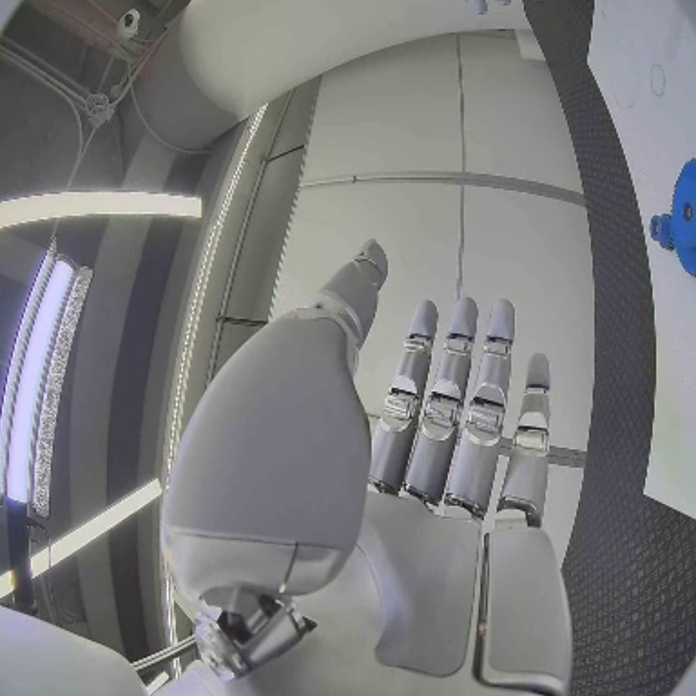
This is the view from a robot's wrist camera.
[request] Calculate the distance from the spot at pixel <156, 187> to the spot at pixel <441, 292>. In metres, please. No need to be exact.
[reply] 2.00 metres
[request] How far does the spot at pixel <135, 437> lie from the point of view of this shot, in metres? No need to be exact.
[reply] 1.27 metres
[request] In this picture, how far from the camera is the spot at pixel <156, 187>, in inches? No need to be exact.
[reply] 54 inches
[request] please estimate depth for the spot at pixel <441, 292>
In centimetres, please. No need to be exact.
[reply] 90 centimetres
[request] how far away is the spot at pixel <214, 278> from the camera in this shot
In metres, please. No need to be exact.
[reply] 1.69 metres
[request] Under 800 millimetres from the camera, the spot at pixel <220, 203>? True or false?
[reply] false
